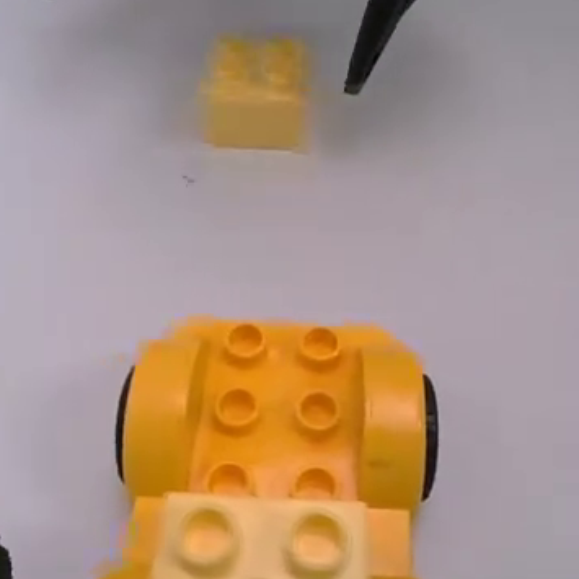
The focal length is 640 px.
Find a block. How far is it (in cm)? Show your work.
Pixel: (253, 88)
Edge pixels: (201, 92), (307, 95)
Apparent size = sqrt((307 - 201)^2 + (95 - 92)^2) = 106 px
Real size ≈ 3.3 cm
Distance from the camera = focal length * real size / apparent size = 640 * 3.3 / 106 = 19.9 cm
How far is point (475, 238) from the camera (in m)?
0.19
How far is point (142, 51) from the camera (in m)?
0.25
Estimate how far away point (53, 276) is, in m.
0.18
